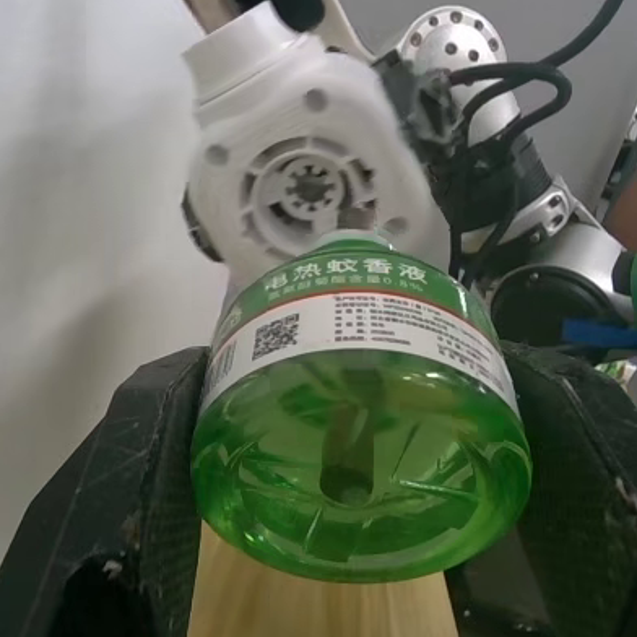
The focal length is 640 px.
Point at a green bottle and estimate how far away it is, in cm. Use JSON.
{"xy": [363, 457], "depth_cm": 7.9}
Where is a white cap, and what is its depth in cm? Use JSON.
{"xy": [254, 39], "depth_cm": 15.5}
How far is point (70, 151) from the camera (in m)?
0.260
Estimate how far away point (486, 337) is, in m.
0.081
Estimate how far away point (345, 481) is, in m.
0.081
